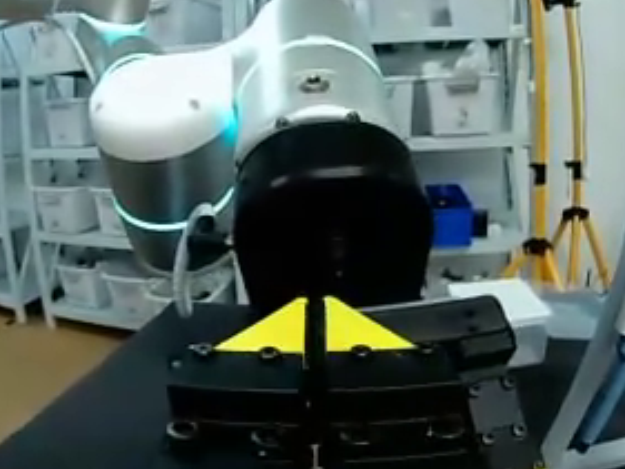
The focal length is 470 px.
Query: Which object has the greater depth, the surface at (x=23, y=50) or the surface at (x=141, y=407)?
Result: The surface at (x=23, y=50)
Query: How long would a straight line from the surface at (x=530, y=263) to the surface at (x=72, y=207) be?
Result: 2.0 meters
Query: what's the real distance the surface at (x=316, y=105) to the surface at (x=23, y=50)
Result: 2.5 meters
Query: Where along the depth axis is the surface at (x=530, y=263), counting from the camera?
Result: 1.7 meters
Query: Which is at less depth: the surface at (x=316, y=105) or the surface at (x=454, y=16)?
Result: The surface at (x=316, y=105)
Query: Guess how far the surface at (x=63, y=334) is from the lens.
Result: 2.2 meters
